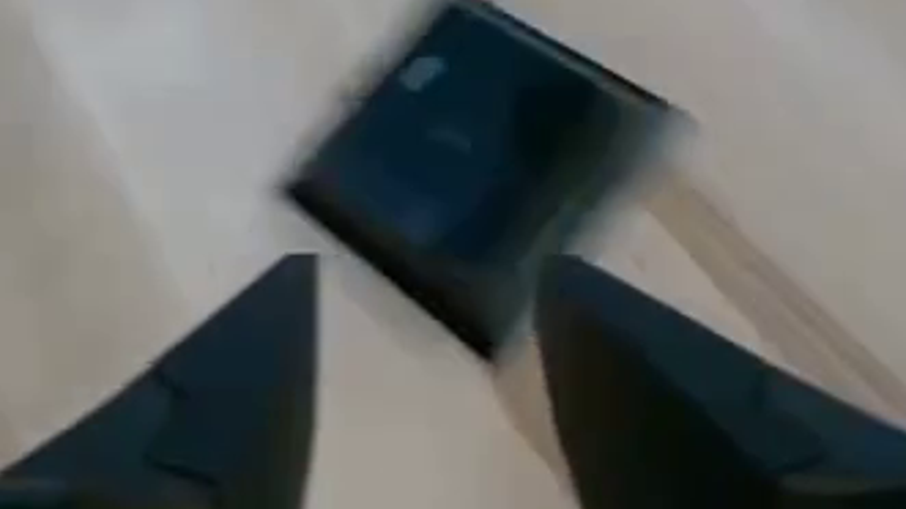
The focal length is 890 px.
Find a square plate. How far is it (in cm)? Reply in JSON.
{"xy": [483, 171], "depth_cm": 18.5}
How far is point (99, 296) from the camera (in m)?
0.204
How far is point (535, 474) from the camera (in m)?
0.160
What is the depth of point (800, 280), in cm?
15.9
